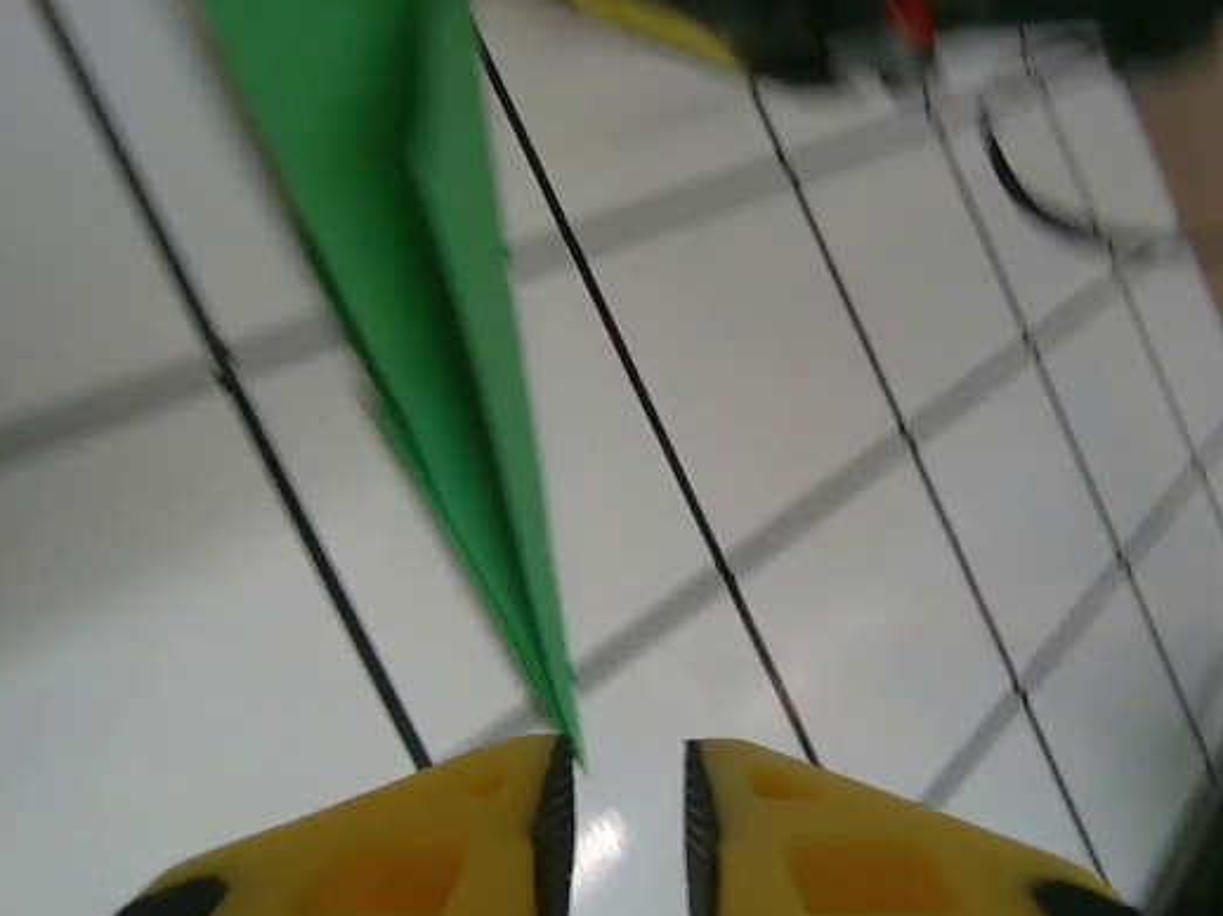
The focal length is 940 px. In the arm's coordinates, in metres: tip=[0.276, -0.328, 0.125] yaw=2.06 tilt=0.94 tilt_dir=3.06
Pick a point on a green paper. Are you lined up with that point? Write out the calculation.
Green paper: at (345, 50)
Where the gripper would land, going straight down: (273, 745)
Gap right in the image ≈ -0.002 m
Gap up in the image ≈ 0.160 m
Image right, in the arm's axes = (cos(yaw), sin(yaw)) = (cos(2.06), sin(2.06)) = (-0.470, 0.883)
Image up, in the arm's axes = (-sin(yaw), cos(yaw)) = (-0.883, -0.470)
Move = gap right * image right + gap up * image up = -0.002 * (-0.470, 0.883) + 0.160 * (-0.883, -0.470) = (-0.140, -0.077) m
New position = tip + move = (0.276, -0.328) + (-0.140, -0.077) = (0.136, -0.405) m
Length of the move = sqrt((-0.140)^2 + (-0.077)^2) = 0.160 m
Lined up (within 0.02 m)? 0.160 >= 0.02, so no
